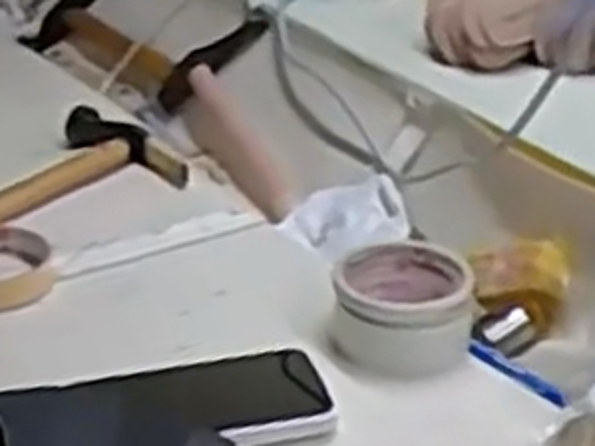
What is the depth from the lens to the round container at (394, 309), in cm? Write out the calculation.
Opposite edges: (332, 309), (475, 309)
Real span parallel to the image plane: about 9.5 cm
Span in pixels = 475 - 332 = 143 px
Focal length: about 1460 px
Distance = focal length * real span / span in pixels = 1460 * 9.5 / 143 = 97.0 cm
